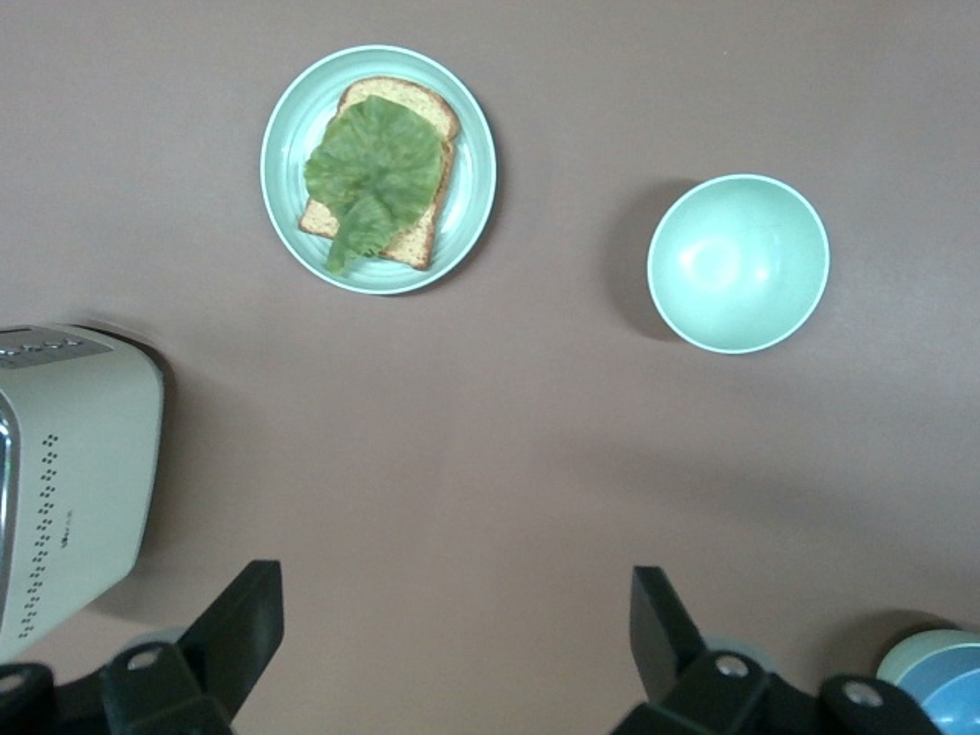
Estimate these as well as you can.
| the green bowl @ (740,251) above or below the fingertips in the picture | above |
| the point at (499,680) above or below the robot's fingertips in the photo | below |
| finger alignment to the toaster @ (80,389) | left by 308 millimetres, up by 25 millimetres |
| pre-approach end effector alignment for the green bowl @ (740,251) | right by 213 millimetres, up by 134 millimetres |
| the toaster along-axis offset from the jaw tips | 289 millimetres |
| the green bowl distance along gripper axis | 339 millimetres |
